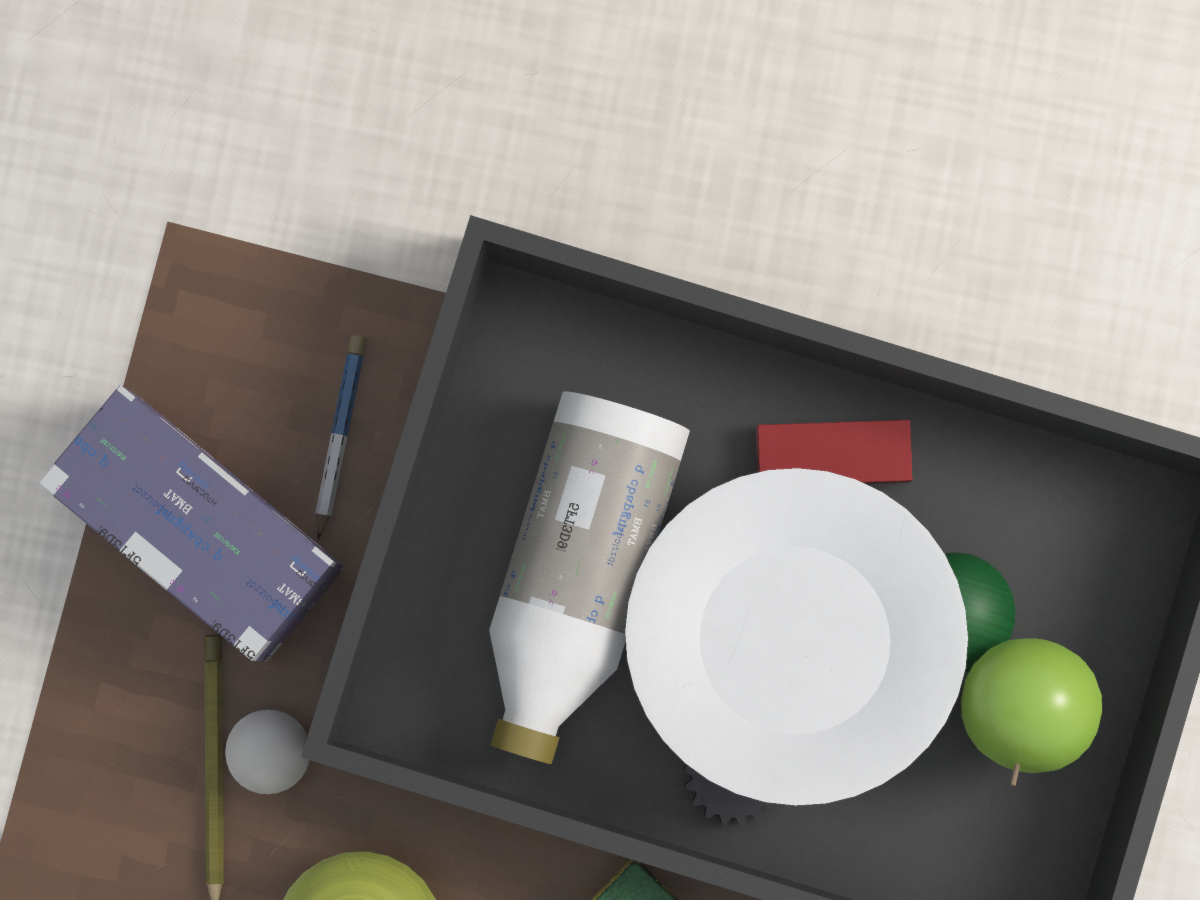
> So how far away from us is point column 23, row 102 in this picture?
1.57 meters
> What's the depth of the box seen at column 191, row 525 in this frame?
1.48 meters
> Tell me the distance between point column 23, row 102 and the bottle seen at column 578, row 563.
0.36 meters
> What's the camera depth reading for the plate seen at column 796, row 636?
1.50 meters
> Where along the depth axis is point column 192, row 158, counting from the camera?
1.57 meters
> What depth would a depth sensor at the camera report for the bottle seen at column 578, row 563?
1.49 meters
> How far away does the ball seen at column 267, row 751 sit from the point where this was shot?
1.51 meters
